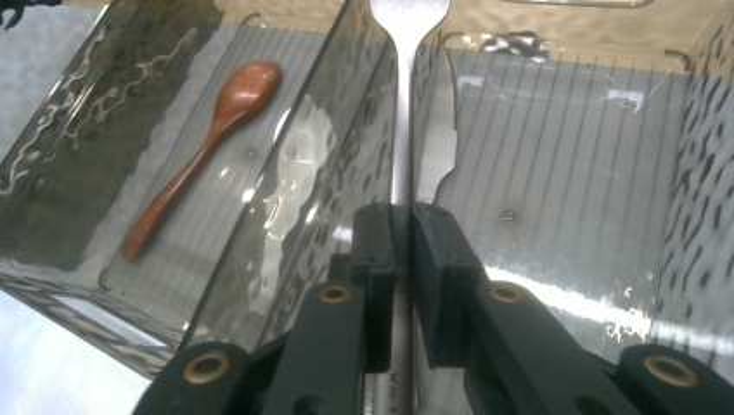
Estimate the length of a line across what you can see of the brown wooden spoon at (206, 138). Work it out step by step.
Actual size ~ 16.5 cm
Edges: (126, 234), (271, 62)
Size in pixels = sqrt((271 - 126)**2 + (234 - 62)**2) = 225 px
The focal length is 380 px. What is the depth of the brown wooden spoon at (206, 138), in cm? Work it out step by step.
Distance = focal length * actual size / size in pixels = 380 * 16.5 / 225 = 27.9 cm
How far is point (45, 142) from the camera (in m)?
0.240
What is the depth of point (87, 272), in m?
0.277
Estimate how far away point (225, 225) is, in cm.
25.9
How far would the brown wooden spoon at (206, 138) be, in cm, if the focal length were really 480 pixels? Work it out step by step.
Distance = focal length * actual size / size in pixels = 480 * 16.5 / 225 = 35.2 cm
